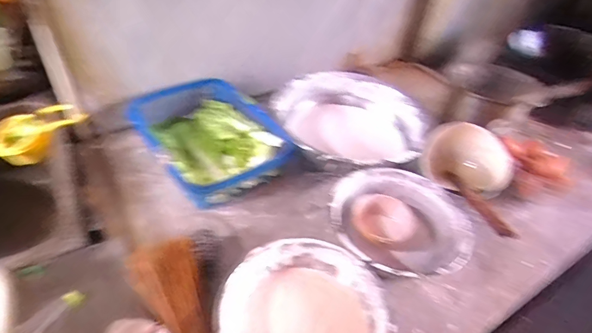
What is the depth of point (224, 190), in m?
0.826
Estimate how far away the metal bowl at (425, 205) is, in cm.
74.1
